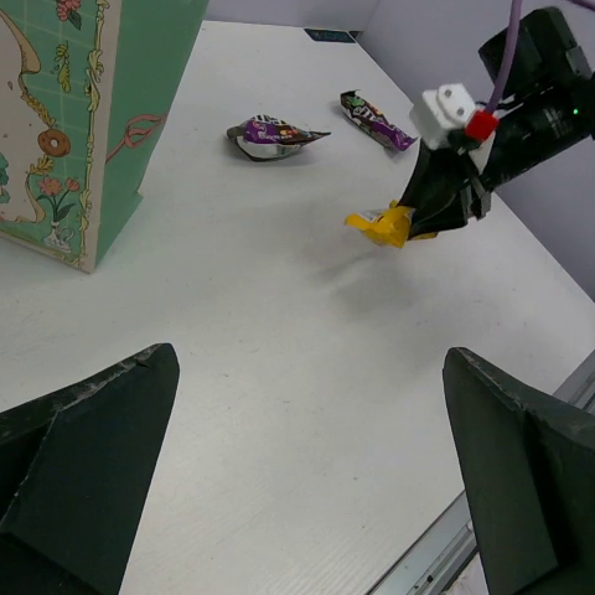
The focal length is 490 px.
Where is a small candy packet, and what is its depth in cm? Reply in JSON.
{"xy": [357, 110], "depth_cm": 71.4}
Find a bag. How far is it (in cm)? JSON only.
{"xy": [50, 130], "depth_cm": 31.0}
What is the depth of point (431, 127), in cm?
38.0
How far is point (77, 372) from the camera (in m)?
0.360
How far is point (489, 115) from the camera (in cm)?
36.7
